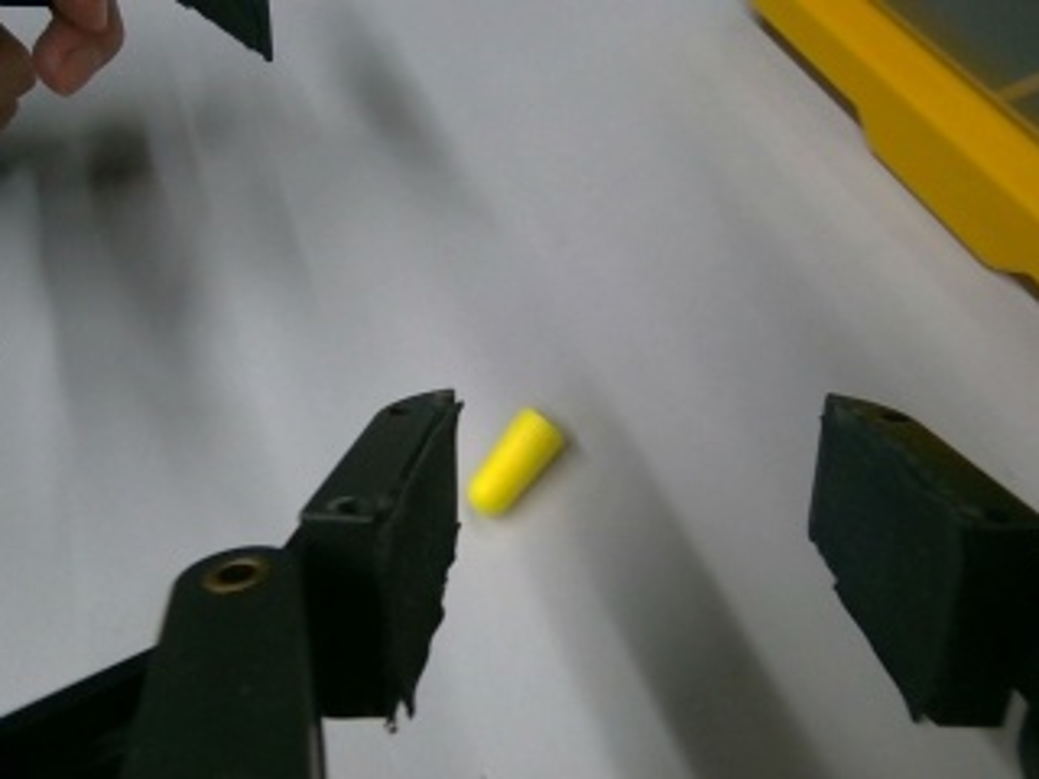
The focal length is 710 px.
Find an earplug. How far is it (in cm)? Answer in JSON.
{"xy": [514, 462], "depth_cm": 15.6}
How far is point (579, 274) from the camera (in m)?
0.19
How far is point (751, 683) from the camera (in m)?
0.14
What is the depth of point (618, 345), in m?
0.18
